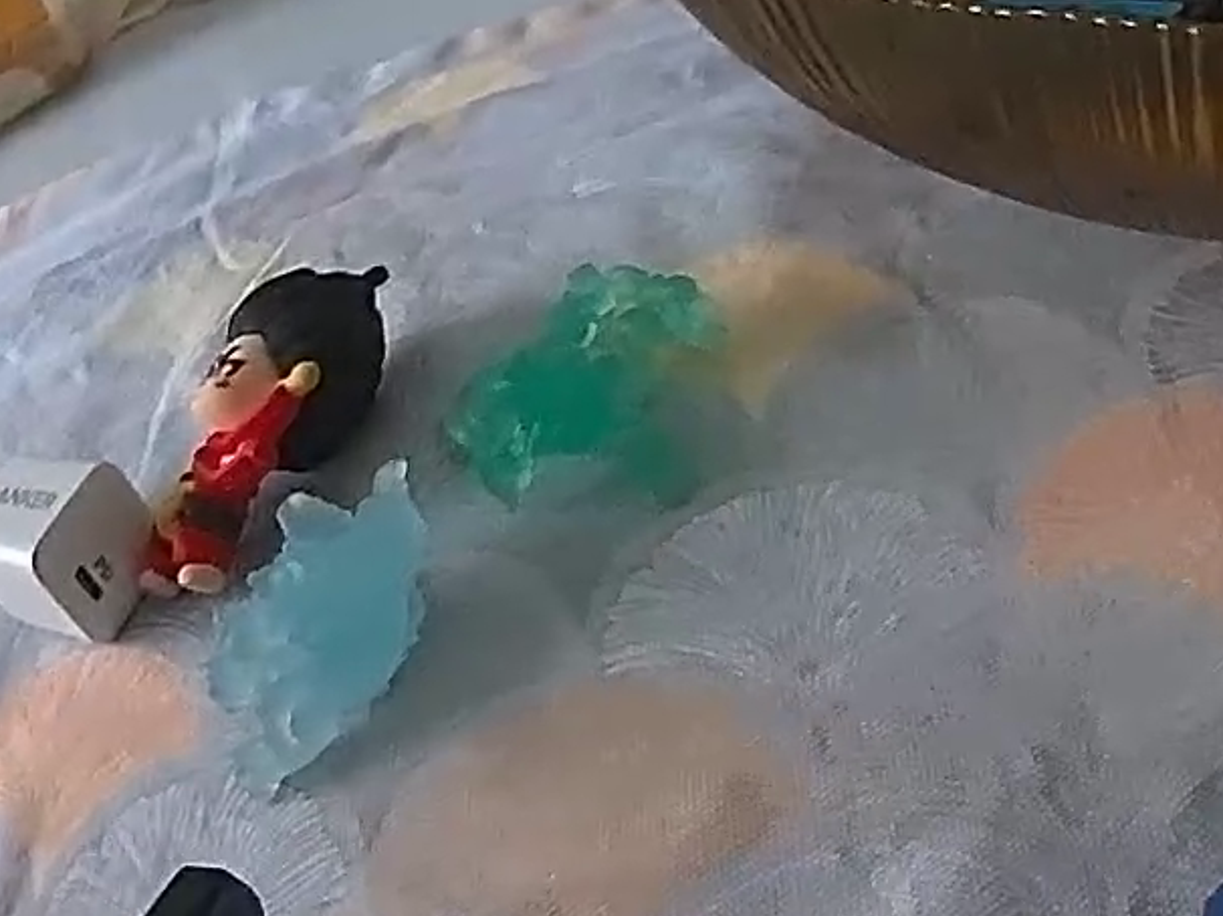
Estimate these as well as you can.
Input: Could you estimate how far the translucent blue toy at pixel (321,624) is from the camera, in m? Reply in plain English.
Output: The distance from the camera to the translucent blue toy at pixel (321,624) is 0.178 meters.
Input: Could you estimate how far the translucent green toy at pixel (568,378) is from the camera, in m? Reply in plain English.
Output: The distance from the camera to the translucent green toy at pixel (568,378) is 0.203 meters.
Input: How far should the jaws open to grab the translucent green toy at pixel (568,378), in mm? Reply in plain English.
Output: In reality, the translucent green toy at pixel (568,378) is 44 millimeters wide.
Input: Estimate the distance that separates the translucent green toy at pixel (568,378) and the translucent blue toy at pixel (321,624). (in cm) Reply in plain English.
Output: The real-world distance between the translucent green toy at pixel (568,378) and the translucent blue toy at pixel (321,624) is approximately 5.8 centimeters.
